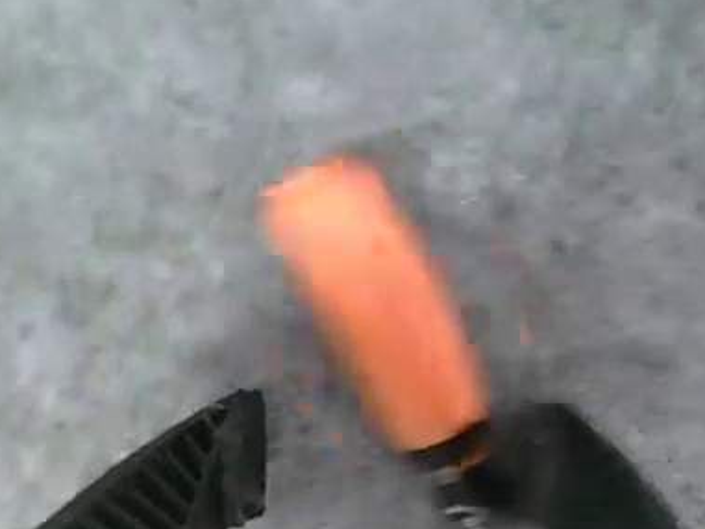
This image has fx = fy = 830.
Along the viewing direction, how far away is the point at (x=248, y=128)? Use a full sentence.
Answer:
The camera's distance to the point at (x=248, y=128) comes out to 11.0 centimeters.
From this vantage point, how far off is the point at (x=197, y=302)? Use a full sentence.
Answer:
Looking through the camera, the point at (x=197, y=302) is about 11.4 centimeters away.
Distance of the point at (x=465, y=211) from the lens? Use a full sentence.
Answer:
The distance between the lens and the point at (x=465, y=211) is 11.6 centimeters.
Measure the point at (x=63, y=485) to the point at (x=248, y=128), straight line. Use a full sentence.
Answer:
As the crow flies, the point at (x=63, y=485) to the point at (x=248, y=128) is 5.6 centimeters.
